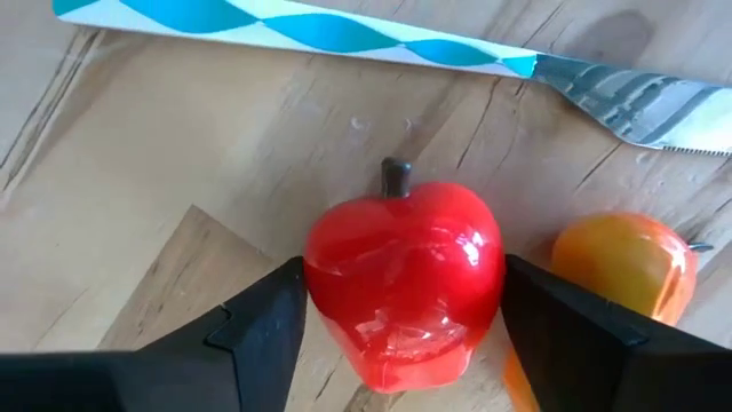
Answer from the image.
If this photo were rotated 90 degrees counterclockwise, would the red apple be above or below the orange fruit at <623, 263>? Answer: below
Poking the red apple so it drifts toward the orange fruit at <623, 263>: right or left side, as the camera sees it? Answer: left
